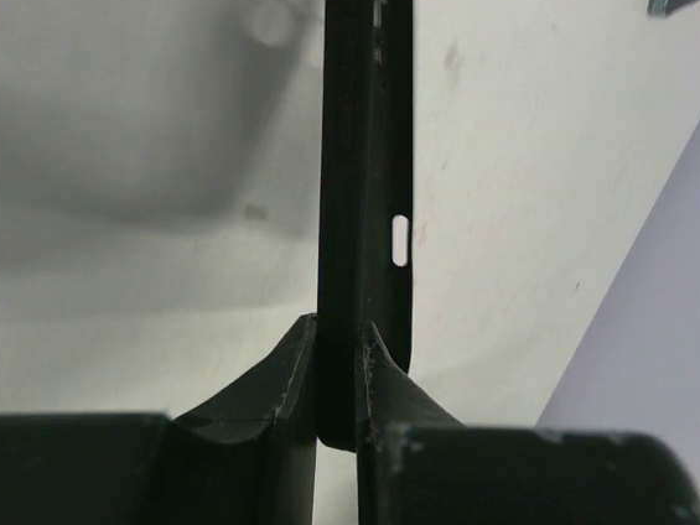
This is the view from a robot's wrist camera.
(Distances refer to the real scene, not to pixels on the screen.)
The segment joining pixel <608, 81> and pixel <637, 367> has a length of 54 centimetres.
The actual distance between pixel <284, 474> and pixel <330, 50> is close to 9 centimetres.
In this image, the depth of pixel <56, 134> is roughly 14 centimetres.
